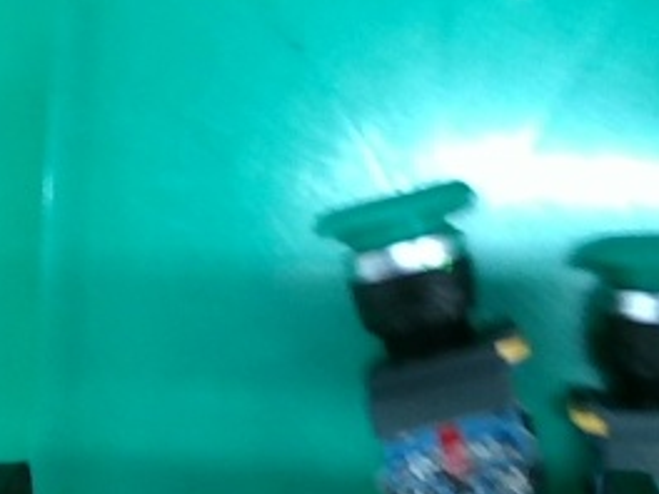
Question: Between the spot at pixel x=475, y=360 and the spot at pixel x=156, y=447, which is at greater depth?
(A) the spot at pixel x=156, y=447
(B) the spot at pixel x=475, y=360
Answer: A

Question: how far between the spot at pixel x=156, y=447 and the spot at pixel x=425, y=18
(A) 32 millimetres
(B) 132 millimetres
(C) 65 millimetres
Answer: B

Question: Using depth, how far is the spot at pixel x=475, y=360 from the spot at pixel x=255, y=76?
(A) 203 millimetres
(B) 431 millimetres
(C) 45 millimetres
(D) 95 millimetres
Answer: D

Question: Along the viewing direction, how far away is the spot at pixel x=552, y=200?
(A) 244 millimetres
(B) 436 millimetres
(C) 779 millimetres
(D) 1391 millimetres
Answer: A

Question: How far is the spot at pixel x=552, y=200 away from the spot at pixel x=448, y=71?
(A) 129 millimetres
(B) 90 millimetres
(C) 62 millimetres
(D) 43 millimetres
Answer: D

